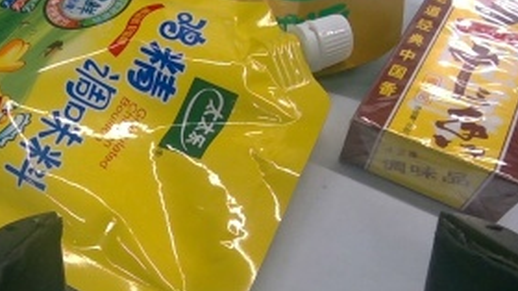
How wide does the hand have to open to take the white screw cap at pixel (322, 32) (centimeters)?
Looks like 2.0 centimeters.
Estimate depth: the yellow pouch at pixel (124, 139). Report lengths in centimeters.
Looks like 15.5 centimeters.
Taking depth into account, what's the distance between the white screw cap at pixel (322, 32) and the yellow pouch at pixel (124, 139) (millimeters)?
Close to 91 millimeters.
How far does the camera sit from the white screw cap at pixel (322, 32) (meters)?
It's 0.162 meters away.
